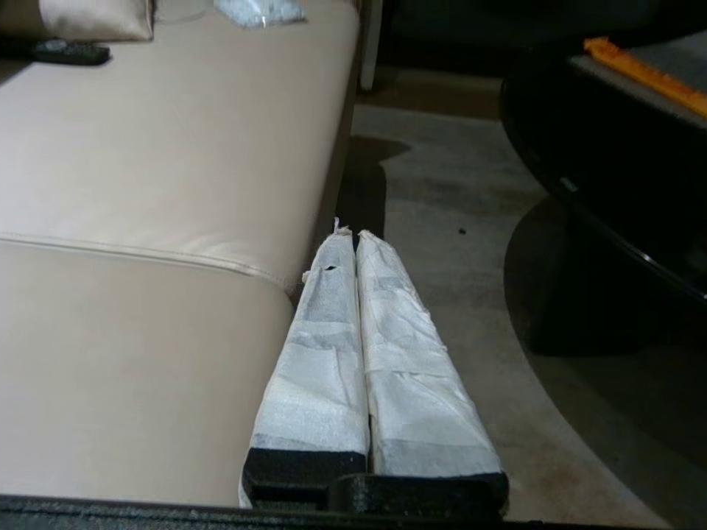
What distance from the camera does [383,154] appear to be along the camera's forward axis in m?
1.42

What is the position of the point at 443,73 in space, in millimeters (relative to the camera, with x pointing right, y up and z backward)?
(333, 723, -1840)

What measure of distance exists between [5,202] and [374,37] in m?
1.38

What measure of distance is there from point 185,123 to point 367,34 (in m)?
1.16

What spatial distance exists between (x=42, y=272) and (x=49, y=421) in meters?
0.16

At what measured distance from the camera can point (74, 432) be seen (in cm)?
29.9

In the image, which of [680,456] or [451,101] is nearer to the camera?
[680,456]

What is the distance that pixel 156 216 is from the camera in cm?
47.5

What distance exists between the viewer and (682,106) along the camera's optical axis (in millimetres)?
762

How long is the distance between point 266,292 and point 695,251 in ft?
1.45

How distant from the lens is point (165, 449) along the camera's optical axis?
30.3cm

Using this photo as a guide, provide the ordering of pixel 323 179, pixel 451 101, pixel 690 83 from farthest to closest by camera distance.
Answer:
1. pixel 451 101
2. pixel 690 83
3. pixel 323 179

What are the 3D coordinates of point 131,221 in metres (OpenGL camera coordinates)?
(-0.229, 0.045, -0.467)

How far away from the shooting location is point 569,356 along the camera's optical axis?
3.128 feet

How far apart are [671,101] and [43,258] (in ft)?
2.90

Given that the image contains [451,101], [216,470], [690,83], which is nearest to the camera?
[216,470]

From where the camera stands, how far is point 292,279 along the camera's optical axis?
45.7 cm

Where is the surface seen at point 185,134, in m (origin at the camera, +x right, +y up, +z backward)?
(-0.214, 0.164, -0.582)

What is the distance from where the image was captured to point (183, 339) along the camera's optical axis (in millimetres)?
371

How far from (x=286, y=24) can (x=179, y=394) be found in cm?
74.5

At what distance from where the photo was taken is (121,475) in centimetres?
28.4

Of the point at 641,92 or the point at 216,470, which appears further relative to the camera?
the point at 641,92

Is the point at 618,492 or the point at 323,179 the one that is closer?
the point at 323,179
